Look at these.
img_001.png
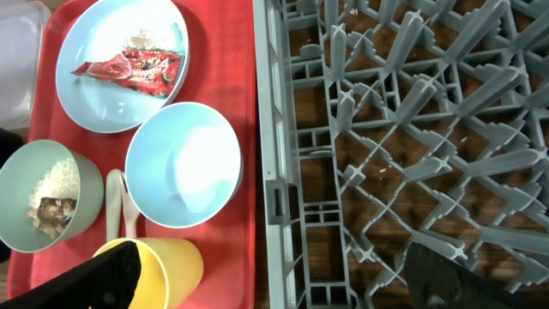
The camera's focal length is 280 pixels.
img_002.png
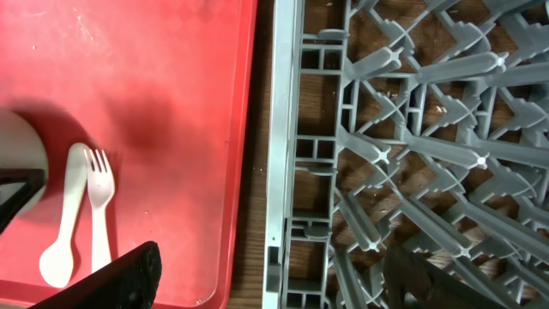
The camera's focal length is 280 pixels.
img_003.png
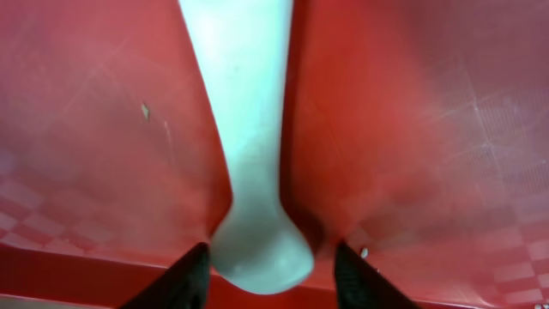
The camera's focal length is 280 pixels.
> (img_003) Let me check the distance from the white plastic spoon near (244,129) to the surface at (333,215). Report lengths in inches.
1.6 inches
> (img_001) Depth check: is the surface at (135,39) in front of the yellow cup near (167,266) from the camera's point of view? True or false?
false
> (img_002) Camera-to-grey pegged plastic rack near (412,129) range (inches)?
8.9 inches
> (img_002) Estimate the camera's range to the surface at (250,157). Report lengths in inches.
9.9 inches
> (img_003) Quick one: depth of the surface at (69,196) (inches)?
3.4 inches
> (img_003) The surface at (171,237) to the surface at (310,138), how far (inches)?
2.6 inches
